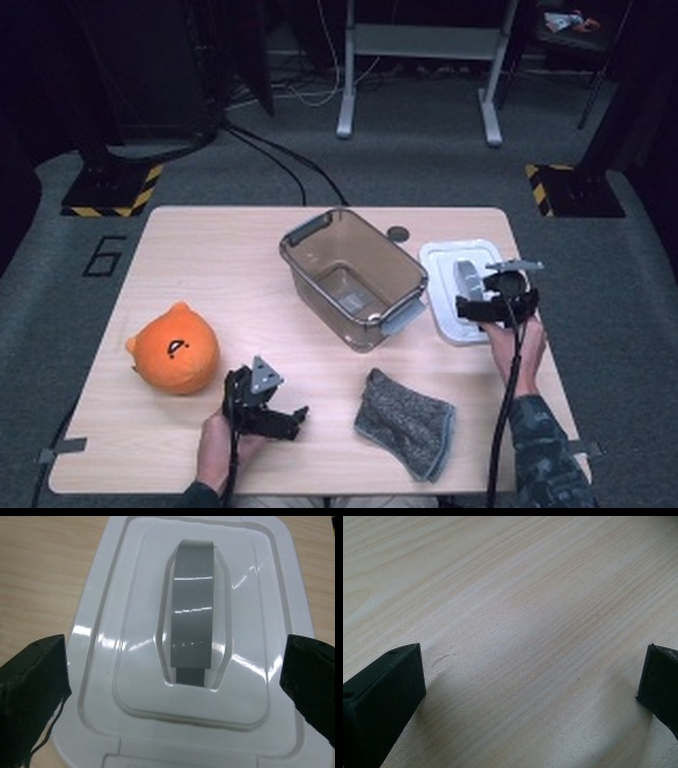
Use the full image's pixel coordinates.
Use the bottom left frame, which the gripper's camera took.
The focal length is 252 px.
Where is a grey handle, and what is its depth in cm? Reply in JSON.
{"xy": [191, 614], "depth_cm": 14.8}
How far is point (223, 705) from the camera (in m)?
0.166
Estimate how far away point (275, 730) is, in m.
0.158
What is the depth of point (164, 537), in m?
0.237
